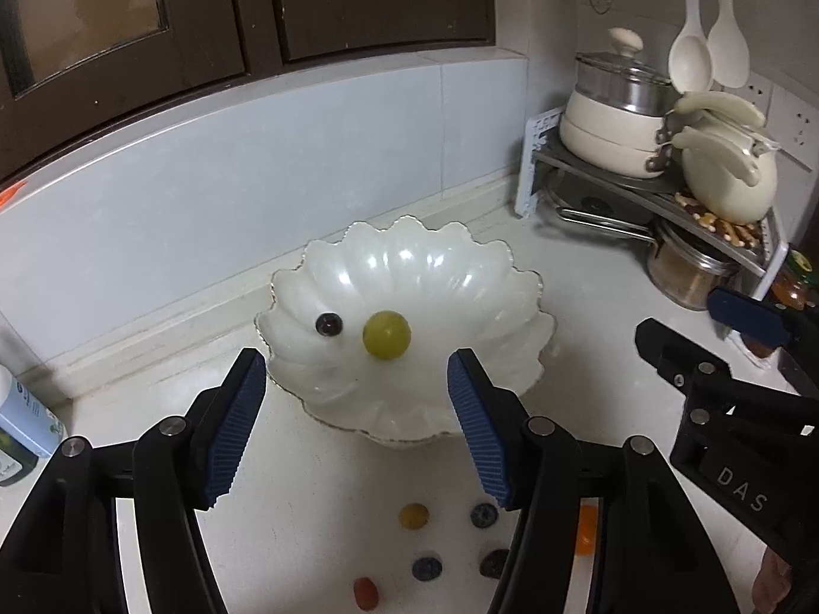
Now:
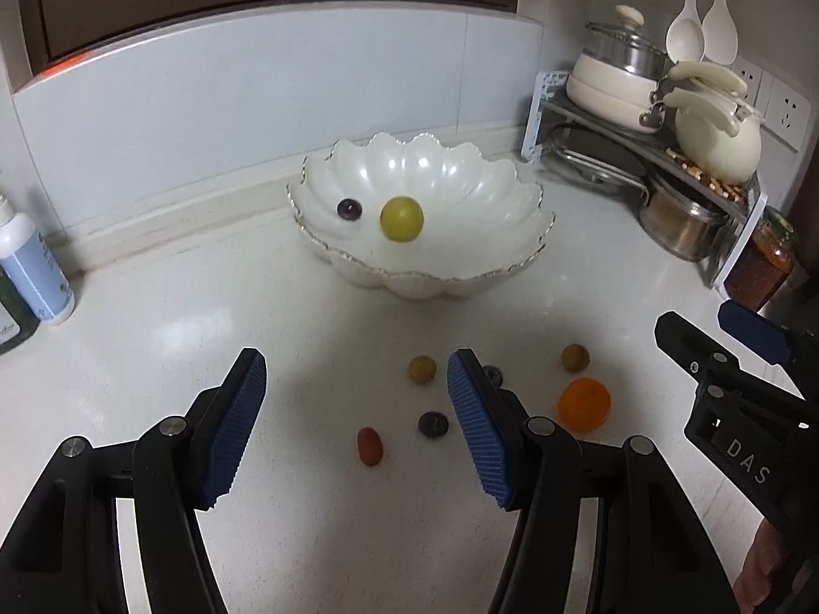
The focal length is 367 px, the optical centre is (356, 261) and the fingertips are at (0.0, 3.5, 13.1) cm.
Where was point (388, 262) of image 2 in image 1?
[374, 390]
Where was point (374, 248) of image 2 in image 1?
[358, 374]
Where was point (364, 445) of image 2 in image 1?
[360, 596]
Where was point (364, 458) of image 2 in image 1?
[361, 605]
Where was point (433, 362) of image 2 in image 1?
[425, 509]
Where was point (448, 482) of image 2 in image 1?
out of view
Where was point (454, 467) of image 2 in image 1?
[451, 603]
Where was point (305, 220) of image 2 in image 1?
[277, 361]
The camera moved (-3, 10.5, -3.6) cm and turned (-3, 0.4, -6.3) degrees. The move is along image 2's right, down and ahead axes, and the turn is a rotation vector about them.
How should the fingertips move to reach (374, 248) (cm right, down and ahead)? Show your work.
Match in image 1: (358, 374)
Lens distortion: small
With the camera's turn undone = (358, 374) rotated by (3, -0.4, 6.3) degrees = (344, 353)
Shift in y = 353 - 248 = 105 px
Pixels from centre = 353 - 261 = 92 px
Depth = (focal length * move down - pixels from centre * move ahead) / shift = (367 * 10.5 - 92 * (-3.6)) / 105 = (3853.5 - (-331.2)) / 105 = 4184.7 / 105 = 39.9 cm
Right of the camera = (x - centre x) * depth / focal length = (374 - 356) * 39.9 / 367 = 2.0 cm
Down from the camera = (y - centre y) * depth / focal length = (248 - 261) * 39.9 / 367 = -1.4 cm
From the fingertips = (right, down, depth) - fingertips = (2.0, -1.4, 39.9) - (0.0, 3.5, 13.1) = (2.0, -4.9, 26.8) cm
Between the fingers? no
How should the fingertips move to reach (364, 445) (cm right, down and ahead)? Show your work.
Match in image 1: (360, 596)
Lens distortion: too large to triangulate
Depth ≈ 23.3 cm
Right of the camera ≈ 0.5 cm
Down from the camera ≈ 12.9 cm
From the fingertips = (right, down, depth) - fingertips = (0.5, 12.9, 23.3) - (0.0, 3.5, 13.1) = (0.5, 9.4, 10.2) cm
Between the fingers? no
